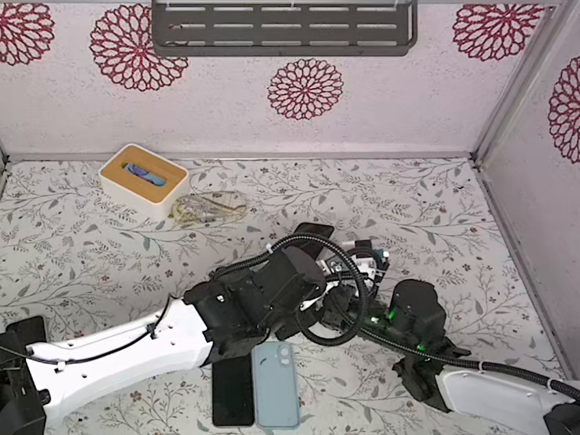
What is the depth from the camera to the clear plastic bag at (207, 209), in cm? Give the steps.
Edges: (172, 209), (242, 209)
Actual size ≈ 15.1 cm
Size in pixels = 242 − 172 = 70 px
Focal length ≈ 510 px
Distance = focal length × actual size ÷ size in pixels = 510 × 15.1 ÷ 70 = 110.0 cm
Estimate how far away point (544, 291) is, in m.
1.054
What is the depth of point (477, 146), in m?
1.260
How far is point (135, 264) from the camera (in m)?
1.042
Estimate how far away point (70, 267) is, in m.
1.041
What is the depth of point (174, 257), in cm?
105.7
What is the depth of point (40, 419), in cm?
41.7
